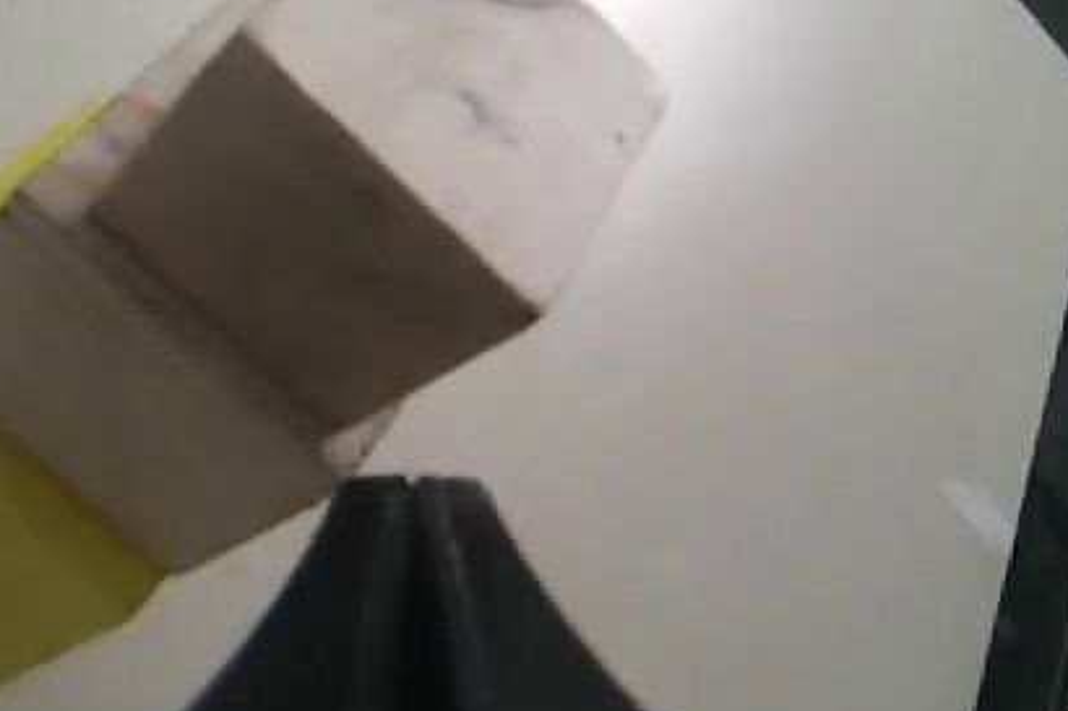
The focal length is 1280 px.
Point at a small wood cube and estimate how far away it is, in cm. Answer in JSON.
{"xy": [376, 186], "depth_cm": 11.5}
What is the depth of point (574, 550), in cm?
41.4
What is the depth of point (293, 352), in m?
0.137
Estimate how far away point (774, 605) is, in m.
0.457
